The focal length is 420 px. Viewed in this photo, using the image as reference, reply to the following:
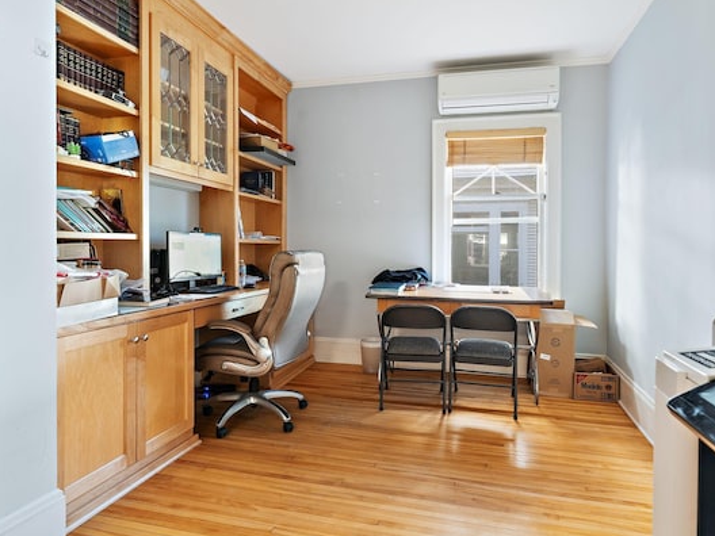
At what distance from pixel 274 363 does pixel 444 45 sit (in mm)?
2604

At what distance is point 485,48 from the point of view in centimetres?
314

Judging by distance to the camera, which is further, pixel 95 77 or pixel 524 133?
pixel 524 133

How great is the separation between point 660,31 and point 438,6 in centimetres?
128

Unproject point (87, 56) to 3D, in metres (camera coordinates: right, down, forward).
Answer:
(-1.41, -1.11, 2.23)

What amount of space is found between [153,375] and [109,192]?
42.1 inches

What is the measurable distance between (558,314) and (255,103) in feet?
10.7

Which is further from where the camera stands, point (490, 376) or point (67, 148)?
point (490, 376)

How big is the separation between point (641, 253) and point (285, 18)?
278cm

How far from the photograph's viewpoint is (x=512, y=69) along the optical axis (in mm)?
3290

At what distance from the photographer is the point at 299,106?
3.98 meters

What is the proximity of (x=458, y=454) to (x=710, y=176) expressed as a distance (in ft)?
5.91

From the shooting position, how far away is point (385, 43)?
3116 millimetres

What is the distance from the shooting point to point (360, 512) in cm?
179

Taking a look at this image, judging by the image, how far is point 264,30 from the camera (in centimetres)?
298

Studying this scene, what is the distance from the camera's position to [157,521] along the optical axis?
1765 millimetres

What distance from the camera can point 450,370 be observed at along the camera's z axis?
114 inches

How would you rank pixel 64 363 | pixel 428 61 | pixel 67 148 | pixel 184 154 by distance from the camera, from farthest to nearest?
pixel 428 61 → pixel 184 154 → pixel 67 148 → pixel 64 363

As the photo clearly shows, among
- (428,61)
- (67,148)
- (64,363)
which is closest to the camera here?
(64,363)

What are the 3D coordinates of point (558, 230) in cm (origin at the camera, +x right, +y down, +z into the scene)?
(169, -31, 343)

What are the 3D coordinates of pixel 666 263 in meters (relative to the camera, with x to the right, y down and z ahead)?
(1.67, -0.03, 2.18)

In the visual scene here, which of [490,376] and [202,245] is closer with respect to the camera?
[202,245]

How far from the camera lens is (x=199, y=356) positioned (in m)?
2.56
